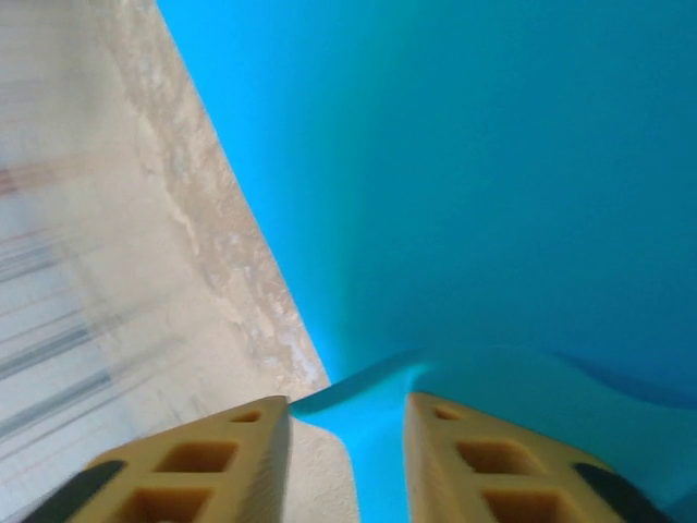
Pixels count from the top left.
**Give the depth of point (121,337) relative to the camera. I need it in inches.**
14.4

**Calculate the distance from point (221,396) to point (341,453). I need it in inches.**
3.7

**How far from point (104,257) is point (121,337)? I need it in inches.**
4.5

**Compared to point (492,424), how much farther from the lens is point (221,396)? I need it in inches.**
5.0

**As seen in the photo, which lies farther from the camera: point (104,257) or point (294,434)?**
point (104,257)

